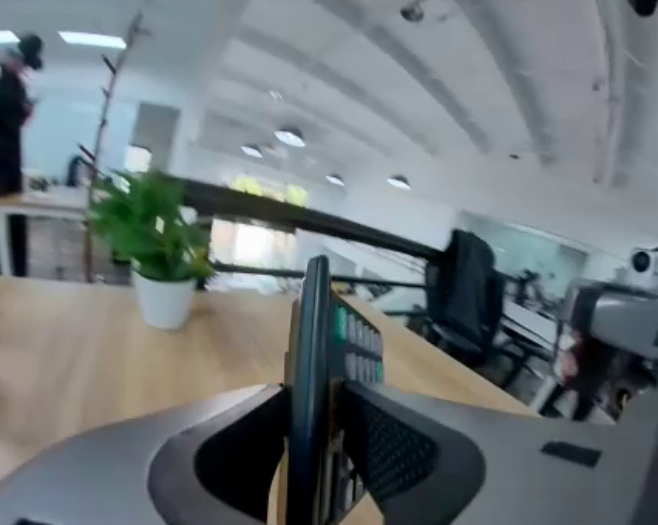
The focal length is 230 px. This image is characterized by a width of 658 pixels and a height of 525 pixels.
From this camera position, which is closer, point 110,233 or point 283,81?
point 110,233

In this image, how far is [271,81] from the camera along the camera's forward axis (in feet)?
14.52

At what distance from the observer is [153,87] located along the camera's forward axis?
3211mm

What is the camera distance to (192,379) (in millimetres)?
302

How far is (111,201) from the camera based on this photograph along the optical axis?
258mm

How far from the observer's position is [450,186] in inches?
237.65

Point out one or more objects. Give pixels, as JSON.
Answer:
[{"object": "calculator", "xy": [311, 331]}]

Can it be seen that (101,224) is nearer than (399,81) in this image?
Yes

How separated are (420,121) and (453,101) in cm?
115.9

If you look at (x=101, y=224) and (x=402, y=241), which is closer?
(x=101, y=224)

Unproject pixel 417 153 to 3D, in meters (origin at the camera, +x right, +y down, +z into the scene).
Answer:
(2.783, -3.393, 6.759)

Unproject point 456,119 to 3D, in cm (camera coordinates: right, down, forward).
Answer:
(270.6, -301.1, 422.3)

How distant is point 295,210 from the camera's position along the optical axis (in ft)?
2.69

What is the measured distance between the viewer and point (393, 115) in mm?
5059

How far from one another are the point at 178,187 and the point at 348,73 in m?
5.06

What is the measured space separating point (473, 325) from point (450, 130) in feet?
18.16

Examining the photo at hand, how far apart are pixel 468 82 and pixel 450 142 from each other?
254.1cm

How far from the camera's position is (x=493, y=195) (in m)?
5.18
